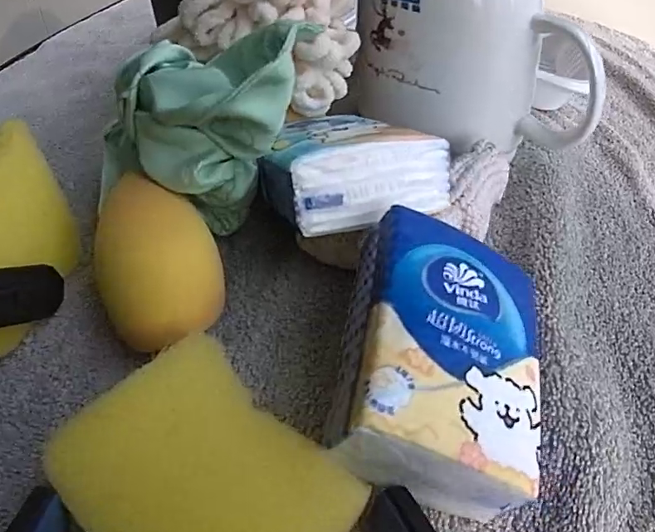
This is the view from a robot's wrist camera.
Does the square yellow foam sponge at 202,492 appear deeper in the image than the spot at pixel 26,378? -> nope
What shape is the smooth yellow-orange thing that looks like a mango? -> Oval
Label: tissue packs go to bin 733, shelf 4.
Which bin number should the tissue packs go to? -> Bin 733
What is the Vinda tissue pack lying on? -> The Vinda tissue pack is lying on a grey towel.
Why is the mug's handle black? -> It isn't black; it's white.
